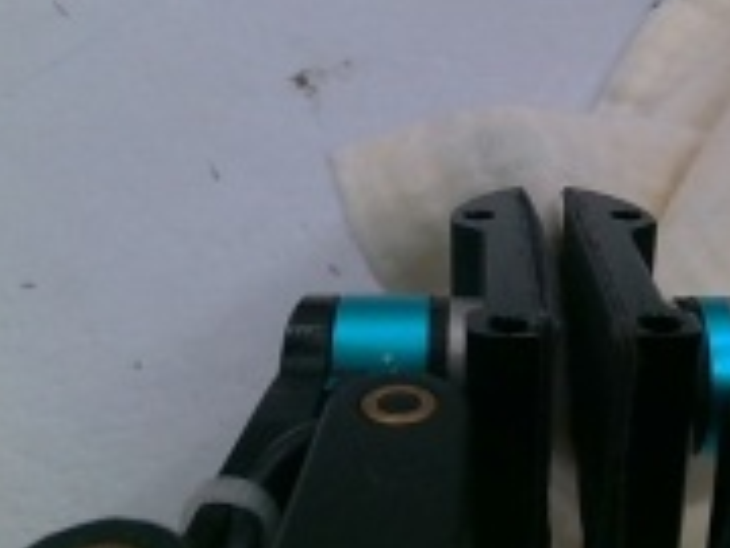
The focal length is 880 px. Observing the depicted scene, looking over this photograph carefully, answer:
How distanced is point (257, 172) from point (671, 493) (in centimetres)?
11.3

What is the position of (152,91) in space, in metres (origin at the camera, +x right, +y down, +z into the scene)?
(-0.043, -0.037, 0.183)

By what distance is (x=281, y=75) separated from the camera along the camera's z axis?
183mm

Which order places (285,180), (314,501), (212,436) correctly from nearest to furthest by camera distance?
(314,501), (212,436), (285,180)

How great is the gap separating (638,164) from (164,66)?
0.324ft

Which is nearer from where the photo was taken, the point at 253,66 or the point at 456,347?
the point at 456,347

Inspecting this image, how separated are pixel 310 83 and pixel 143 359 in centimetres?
6.5

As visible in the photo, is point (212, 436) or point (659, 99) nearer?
point (212, 436)

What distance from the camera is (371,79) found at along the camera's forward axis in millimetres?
181

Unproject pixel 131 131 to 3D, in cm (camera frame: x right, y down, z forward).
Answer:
(-4.6, -2.8, 17.9)

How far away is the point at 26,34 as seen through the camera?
0.192m

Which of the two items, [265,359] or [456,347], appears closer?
[456,347]

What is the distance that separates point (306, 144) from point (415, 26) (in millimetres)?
37

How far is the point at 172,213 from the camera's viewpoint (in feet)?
0.559

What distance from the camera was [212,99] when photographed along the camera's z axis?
181 millimetres

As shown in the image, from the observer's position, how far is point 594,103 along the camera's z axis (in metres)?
0.175

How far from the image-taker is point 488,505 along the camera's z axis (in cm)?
8.2

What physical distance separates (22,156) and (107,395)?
0.054 meters

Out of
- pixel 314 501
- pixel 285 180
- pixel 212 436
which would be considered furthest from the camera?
pixel 285 180

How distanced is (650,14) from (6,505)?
15.4cm

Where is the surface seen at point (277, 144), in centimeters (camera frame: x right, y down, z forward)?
(-1.7, -2.6, 17.5)

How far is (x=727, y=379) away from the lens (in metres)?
0.077

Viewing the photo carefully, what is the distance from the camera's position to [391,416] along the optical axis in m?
0.071
